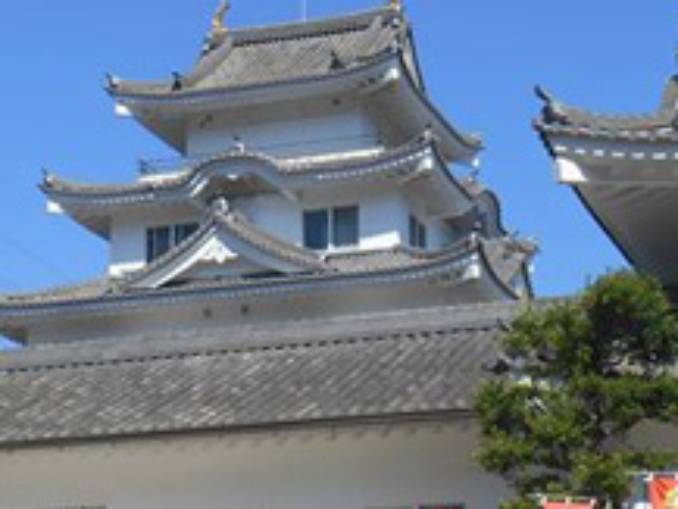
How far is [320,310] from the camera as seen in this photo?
36906 millimetres

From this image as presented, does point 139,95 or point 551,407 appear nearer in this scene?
point 551,407

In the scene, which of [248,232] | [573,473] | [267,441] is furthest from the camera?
[248,232]

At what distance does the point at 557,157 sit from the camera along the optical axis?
860 inches

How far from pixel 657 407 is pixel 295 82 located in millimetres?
21833

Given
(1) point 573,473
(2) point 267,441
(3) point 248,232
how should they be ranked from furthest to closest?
(3) point 248,232, (2) point 267,441, (1) point 573,473

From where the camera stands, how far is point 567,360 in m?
19.3

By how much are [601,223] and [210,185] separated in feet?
53.8

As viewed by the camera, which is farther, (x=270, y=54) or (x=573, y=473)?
(x=270, y=54)

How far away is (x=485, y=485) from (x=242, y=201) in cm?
1919

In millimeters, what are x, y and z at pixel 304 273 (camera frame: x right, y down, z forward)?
(-749, 406, 36426)

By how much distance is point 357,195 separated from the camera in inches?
1561

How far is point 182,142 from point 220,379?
61.7 feet

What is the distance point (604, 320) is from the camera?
1935 cm

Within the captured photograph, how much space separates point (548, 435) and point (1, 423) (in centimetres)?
858

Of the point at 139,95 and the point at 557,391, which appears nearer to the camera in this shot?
the point at 557,391

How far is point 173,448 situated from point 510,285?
18.6 meters

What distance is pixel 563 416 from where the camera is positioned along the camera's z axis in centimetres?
1882

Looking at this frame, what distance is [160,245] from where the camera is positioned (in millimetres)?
40381

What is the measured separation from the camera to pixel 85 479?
23156 mm

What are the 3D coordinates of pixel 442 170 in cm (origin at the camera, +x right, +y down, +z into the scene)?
(235, -194, 3944)

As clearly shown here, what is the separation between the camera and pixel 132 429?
22185 millimetres

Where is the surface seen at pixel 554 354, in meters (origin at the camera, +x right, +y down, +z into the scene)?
(2.43, 1.15, 19.51)
